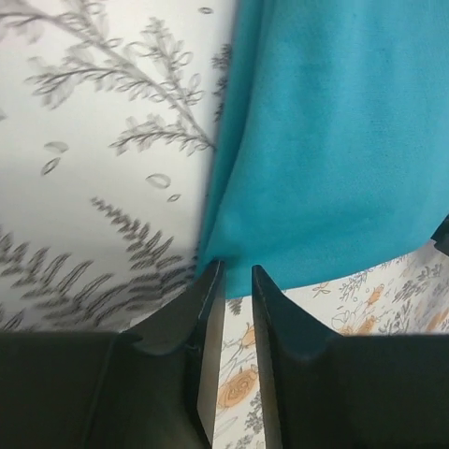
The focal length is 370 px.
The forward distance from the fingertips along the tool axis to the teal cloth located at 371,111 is 4 cm.
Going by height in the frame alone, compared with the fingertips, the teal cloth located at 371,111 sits higher.
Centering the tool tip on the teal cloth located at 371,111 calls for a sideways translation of 5 cm right.
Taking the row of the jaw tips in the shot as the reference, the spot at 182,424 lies below it.
